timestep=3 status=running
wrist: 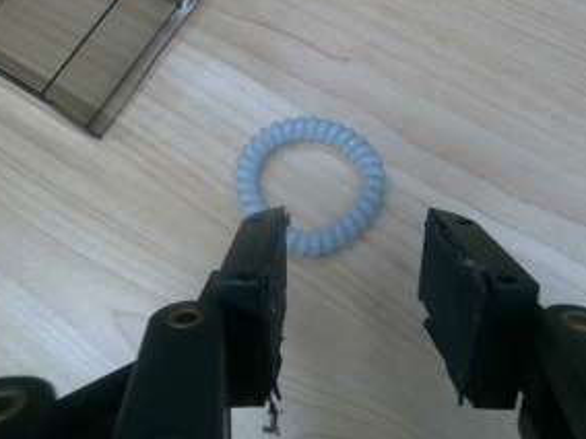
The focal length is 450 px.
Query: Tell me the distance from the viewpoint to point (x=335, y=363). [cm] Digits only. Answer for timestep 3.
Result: 14.9
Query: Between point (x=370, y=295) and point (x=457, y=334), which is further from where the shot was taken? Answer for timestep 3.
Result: point (x=370, y=295)
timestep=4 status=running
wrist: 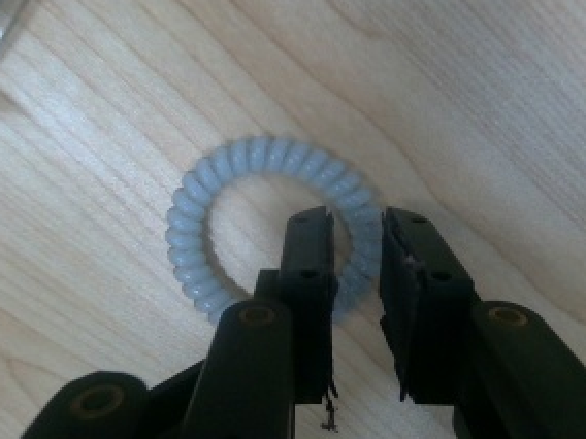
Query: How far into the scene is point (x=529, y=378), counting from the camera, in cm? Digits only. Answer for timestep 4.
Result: 5.5
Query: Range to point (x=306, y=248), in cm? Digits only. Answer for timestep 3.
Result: 15.4
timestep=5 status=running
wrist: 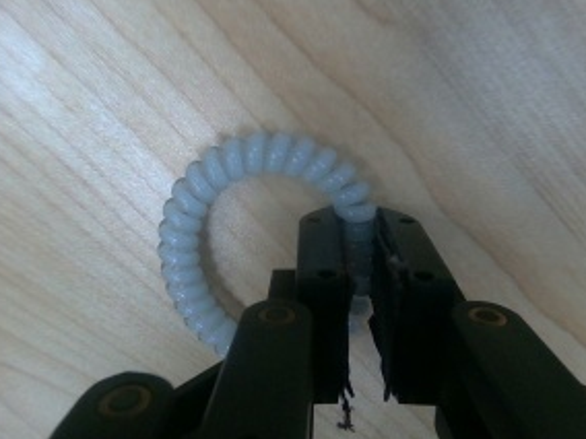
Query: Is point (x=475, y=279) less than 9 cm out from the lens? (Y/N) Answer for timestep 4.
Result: N
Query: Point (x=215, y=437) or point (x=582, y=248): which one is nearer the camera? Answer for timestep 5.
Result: point (x=215, y=437)
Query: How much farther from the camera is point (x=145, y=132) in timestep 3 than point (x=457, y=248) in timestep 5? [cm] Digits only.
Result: 6.4
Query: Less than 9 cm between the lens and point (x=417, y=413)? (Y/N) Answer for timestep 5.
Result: N
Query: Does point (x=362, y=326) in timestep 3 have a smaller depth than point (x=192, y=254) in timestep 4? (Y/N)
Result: N
